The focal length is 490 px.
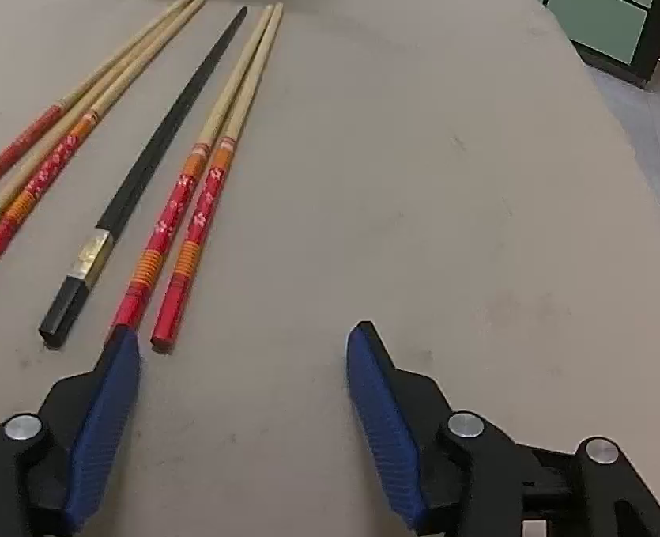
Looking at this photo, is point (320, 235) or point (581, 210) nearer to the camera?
point (320, 235)

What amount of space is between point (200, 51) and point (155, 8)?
7.8 cm

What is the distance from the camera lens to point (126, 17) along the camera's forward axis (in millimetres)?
249

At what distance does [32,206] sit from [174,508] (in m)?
0.11

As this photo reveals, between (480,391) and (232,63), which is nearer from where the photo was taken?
(480,391)

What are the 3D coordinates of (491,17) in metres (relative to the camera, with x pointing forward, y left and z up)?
(0.297, -0.121, 0.170)

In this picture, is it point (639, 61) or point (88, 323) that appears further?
point (639, 61)

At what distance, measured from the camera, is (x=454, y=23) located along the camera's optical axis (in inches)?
11.01

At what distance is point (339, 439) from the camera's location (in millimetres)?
113

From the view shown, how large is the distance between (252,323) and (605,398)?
107 mm

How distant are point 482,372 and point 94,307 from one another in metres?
0.11

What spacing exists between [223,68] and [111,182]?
0.299 feet

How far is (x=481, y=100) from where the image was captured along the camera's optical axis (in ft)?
0.72

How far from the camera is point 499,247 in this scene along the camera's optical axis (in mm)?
158

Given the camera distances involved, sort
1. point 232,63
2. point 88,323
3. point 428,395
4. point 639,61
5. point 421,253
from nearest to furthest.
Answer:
point 428,395, point 88,323, point 421,253, point 232,63, point 639,61

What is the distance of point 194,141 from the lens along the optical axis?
0.580 feet

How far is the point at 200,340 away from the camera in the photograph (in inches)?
4.89

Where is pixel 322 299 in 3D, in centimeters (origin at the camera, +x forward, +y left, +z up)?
(13.8, 0.2, -0.9)

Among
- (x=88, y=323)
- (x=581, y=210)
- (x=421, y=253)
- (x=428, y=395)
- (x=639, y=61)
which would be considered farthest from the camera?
(x=639, y=61)

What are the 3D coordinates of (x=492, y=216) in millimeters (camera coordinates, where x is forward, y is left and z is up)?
(167, -59, 17)

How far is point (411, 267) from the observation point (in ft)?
0.49

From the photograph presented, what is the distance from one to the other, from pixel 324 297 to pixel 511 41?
235 mm

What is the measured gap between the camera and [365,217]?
160 millimetres
